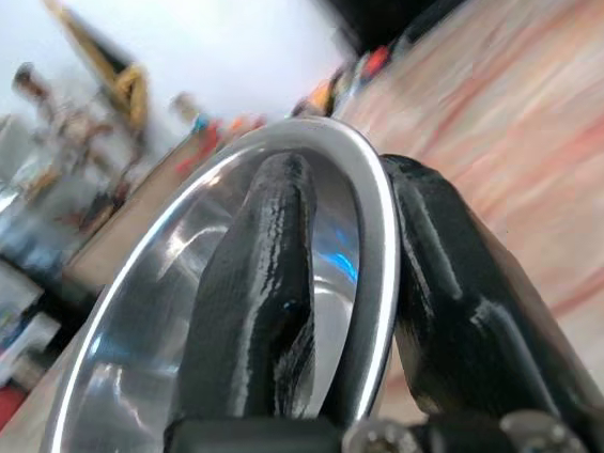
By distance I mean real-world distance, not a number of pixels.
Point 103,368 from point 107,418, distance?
approx. 16 mm

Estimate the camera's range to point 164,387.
approx. 143 mm

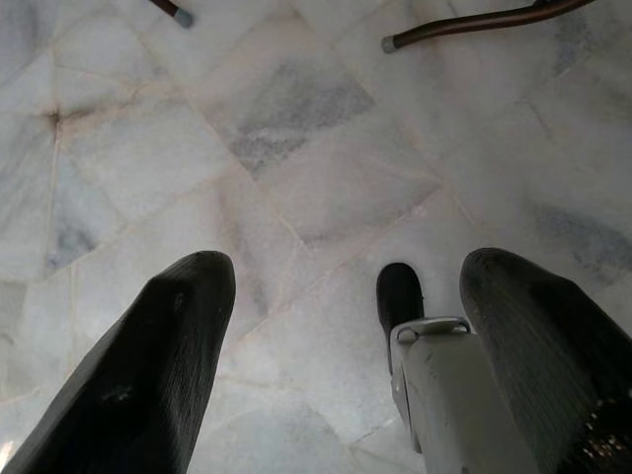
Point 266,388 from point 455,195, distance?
approx. 450 mm

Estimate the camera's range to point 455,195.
approx. 658 mm

